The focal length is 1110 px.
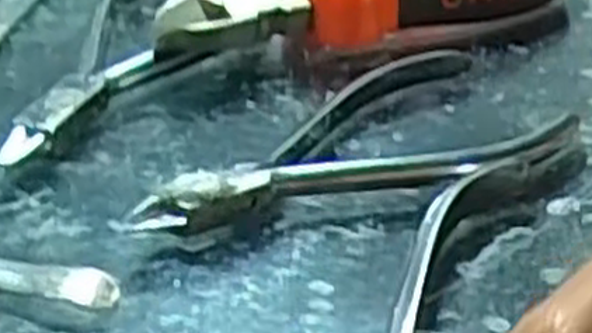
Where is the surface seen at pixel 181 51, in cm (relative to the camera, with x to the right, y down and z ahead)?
(-3.1, -3.1, 30.3)

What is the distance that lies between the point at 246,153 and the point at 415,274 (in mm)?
68

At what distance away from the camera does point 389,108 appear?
302mm

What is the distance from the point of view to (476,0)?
0.335 metres

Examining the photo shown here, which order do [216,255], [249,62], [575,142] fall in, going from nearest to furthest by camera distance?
[216,255] → [575,142] → [249,62]

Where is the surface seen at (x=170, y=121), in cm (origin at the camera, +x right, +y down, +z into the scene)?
(-3.3, -1.2, 29.1)

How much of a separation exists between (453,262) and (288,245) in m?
0.037

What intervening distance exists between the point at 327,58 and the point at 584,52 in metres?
0.081

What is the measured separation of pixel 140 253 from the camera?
9.45 inches

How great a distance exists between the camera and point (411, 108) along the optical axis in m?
0.302

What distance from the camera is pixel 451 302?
0.231 m

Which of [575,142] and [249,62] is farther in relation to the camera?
[249,62]

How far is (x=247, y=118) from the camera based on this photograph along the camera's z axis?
29.5 cm

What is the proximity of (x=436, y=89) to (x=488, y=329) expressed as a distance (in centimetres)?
10.2

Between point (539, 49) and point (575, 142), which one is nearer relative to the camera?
point (575, 142)

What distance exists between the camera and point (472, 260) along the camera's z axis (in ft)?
0.790

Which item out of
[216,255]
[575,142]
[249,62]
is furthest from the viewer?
[249,62]

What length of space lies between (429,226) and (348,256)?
2.0 cm

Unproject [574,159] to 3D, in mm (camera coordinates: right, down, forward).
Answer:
(71, -2, 279)

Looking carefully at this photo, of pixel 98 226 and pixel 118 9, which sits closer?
pixel 98 226

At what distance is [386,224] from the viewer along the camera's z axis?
25.5 centimetres

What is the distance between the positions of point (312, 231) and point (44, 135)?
0.070m

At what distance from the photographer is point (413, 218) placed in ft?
0.843
